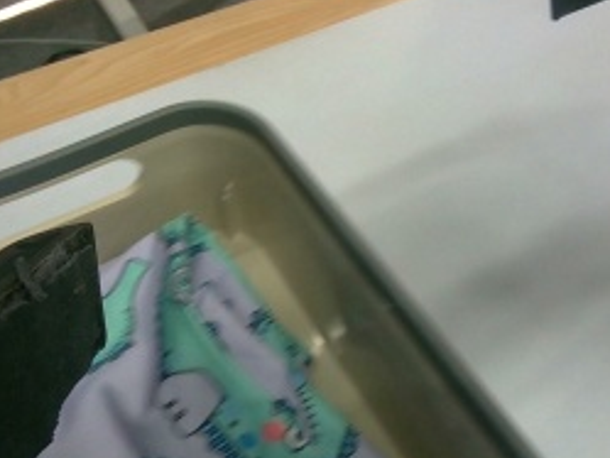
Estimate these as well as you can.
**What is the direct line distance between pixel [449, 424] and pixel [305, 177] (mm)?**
About 109 mm.

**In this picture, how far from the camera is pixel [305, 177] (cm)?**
About 22.2 cm.

